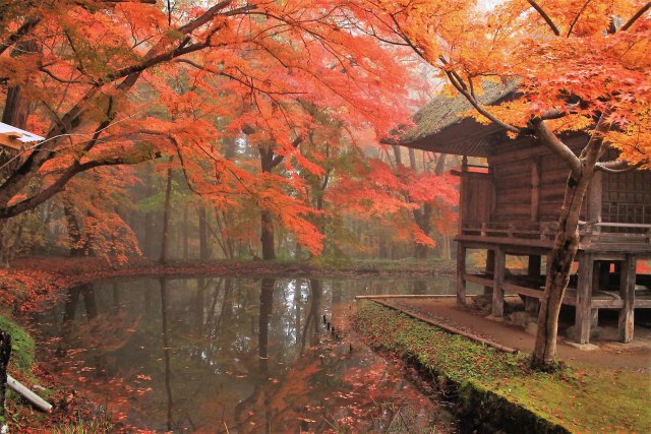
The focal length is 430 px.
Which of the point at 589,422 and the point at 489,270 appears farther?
the point at 489,270

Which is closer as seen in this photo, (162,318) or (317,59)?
(162,318)

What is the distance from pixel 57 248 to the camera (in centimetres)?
2283

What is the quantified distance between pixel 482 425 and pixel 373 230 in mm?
26363

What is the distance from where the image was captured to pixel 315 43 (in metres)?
16.3

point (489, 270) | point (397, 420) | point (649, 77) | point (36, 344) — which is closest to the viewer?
point (649, 77)

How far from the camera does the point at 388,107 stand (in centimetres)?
1523

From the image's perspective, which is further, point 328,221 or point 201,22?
point 328,221

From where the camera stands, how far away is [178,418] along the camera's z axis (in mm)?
6578

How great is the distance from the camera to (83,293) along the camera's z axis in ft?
53.2

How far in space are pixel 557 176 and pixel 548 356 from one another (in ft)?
18.4

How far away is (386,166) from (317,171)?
954 centimetres

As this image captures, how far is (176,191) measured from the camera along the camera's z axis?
2395 centimetres

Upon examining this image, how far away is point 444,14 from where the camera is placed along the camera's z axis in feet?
21.9

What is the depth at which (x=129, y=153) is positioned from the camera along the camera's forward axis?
7.58 meters

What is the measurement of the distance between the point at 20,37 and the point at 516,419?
29.5ft

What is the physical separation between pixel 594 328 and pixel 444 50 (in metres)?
7.19

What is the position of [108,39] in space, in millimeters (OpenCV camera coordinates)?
(-4034, -3306, 7977)

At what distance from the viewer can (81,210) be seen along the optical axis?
769 inches

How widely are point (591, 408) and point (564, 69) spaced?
180 inches

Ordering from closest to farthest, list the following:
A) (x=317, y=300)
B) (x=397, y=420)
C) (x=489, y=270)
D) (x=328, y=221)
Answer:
(x=397, y=420) < (x=489, y=270) < (x=317, y=300) < (x=328, y=221)

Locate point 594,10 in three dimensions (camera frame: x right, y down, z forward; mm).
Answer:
(3825, -2936, 6105)

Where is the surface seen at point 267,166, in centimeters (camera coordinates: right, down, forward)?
(-316, -275, 2322)
